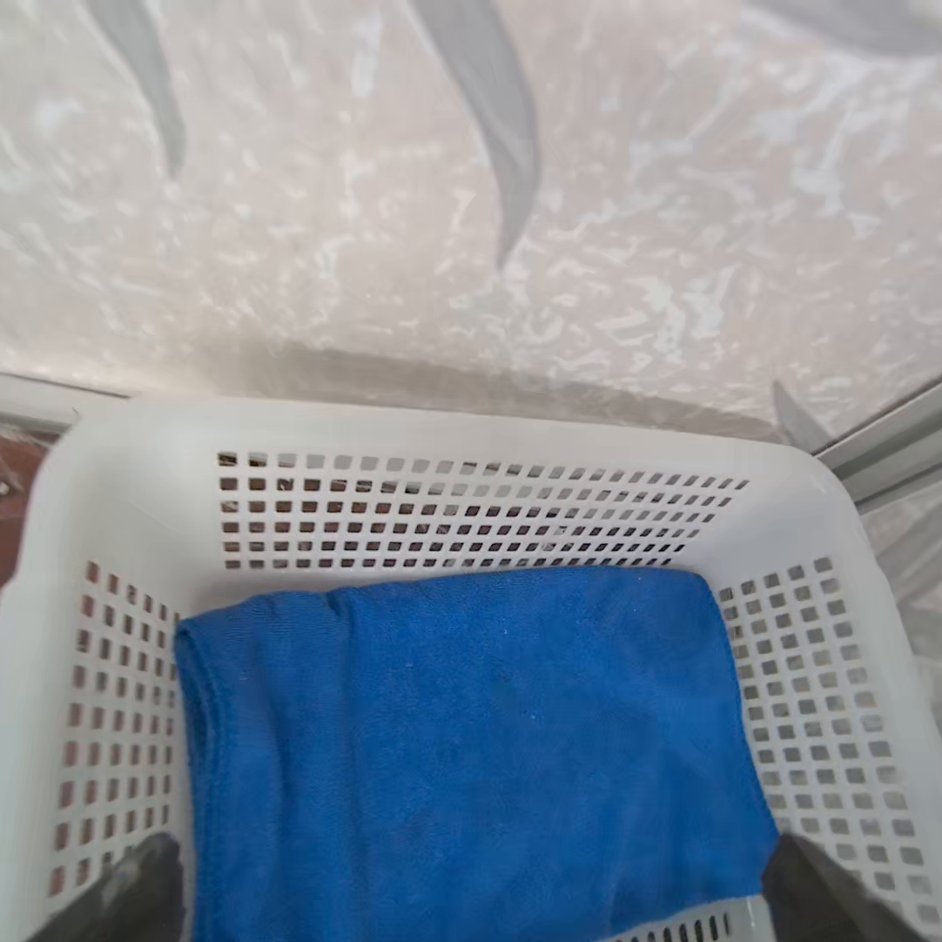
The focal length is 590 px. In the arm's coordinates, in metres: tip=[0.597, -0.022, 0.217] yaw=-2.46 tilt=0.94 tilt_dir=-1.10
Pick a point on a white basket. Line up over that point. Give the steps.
White basket: at (469, 506)
Going straight down, the gripper lands at: (343, 838)
Offset right in the picture ≈ 0.038 m
Offset up in the picture ≈ 0.125 m
Picture right, in the arm's axes = (cos(yaw), sin(yaw)) = (cos(-2.46), sin(-2.46)) = (-0.777, -0.630)
Picture up, in the arm's axes = (-sin(yaw), cos(yaw)) = (0.630, -0.777)
Move = offset right * picture right + offset up * picture up = 0.038 * (-0.777, -0.630) + 0.125 * (0.630, -0.777) = (0.049, -0.121) m
New position = tip + move = (0.597, -0.022) + (0.049, -0.121) = (0.646, -0.143) m
Length of the move = sqrt(0.049^2 + (-0.121)^2) = 0.131 m
Lined up before the move (within 0.02 m)? 0.131 >= 0.02, so no
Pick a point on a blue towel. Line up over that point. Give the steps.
Blue towel: at (469, 723)
Going straight down, the gripper lands at: (343, 838)
Offset right in the picture ≈ 0.055 m
Offset up in the picture ≈ 0.046 m
Picture right, in the arm's axes = (cos(yaw), sin(yaw)) = (cos(-2.46), sin(-2.46)) = (-0.777, -0.630)
Picture up, in the arm's axes = (-sin(yaw), cos(yaw)) = (0.630, -0.777)
Move = offset right * picture right + offset up * picture up = 0.055 * (-0.777, -0.630) + 0.046 * (0.630, -0.777) = (-0.014, -0.070) m
New position = tip + move = (0.597, -0.022) + (-0.014, -0.070) = (0.583, -0.092) m
Length of the move = sqrt((-0.014)^2 + (-0.070)^2) = 0.071 m
Lined up before the move (within 0.02 m)? 0.071 >= 0.02, so no
